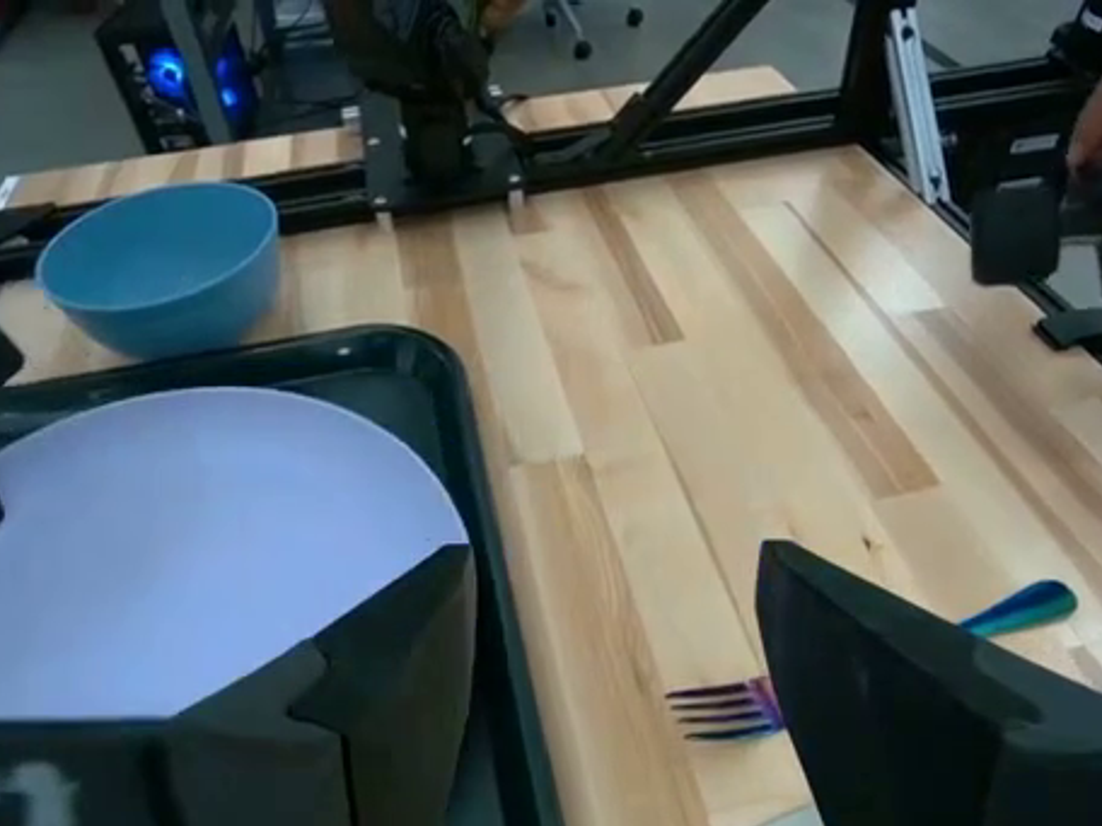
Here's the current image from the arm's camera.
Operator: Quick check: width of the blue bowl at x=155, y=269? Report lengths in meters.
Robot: 0.143 metres.
